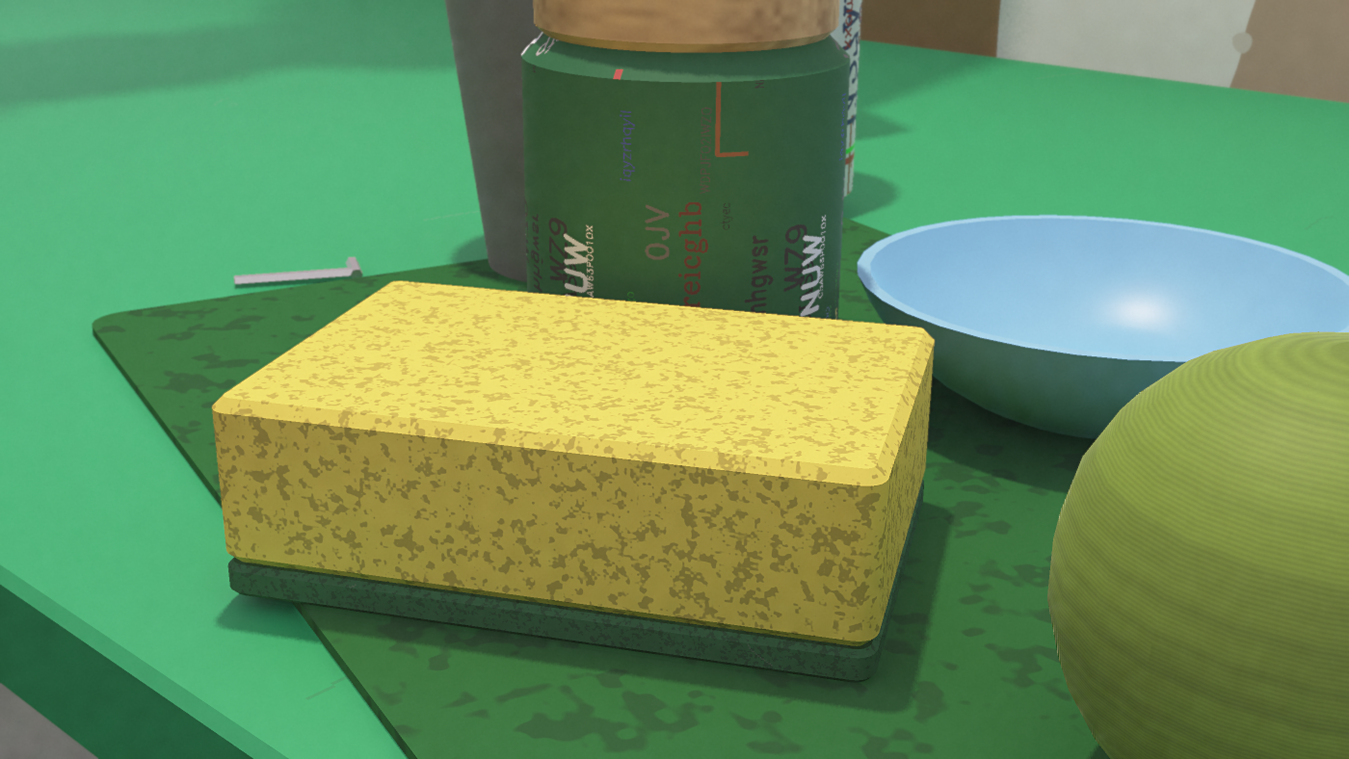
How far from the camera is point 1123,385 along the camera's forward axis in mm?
311

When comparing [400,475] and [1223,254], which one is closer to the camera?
[400,475]

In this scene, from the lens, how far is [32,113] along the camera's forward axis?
693mm

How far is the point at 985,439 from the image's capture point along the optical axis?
0.344 meters

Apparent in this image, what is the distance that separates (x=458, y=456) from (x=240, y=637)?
0.051 meters

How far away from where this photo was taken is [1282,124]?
69.5 centimetres

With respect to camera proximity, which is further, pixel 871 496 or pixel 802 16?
pixel 802 16

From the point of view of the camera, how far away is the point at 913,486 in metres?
0.286

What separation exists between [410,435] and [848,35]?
0.297m

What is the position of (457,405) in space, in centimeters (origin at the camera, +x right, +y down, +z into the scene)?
(-3.6, 0.4, 26.0)

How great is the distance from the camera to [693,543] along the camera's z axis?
247mm

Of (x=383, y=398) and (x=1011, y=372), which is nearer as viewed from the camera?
(x=383, y=398)

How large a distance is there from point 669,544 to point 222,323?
20.9 centimetres

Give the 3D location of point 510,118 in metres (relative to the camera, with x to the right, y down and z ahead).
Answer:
(-0.045, -0.071, 0.430)

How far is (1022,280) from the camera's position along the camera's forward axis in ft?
1.326

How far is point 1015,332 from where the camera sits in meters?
0.395

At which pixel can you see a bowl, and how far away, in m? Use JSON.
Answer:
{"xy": [1087, 306], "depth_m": 0.401}

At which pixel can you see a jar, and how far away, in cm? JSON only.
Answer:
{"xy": [687, 153], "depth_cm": 31.1}
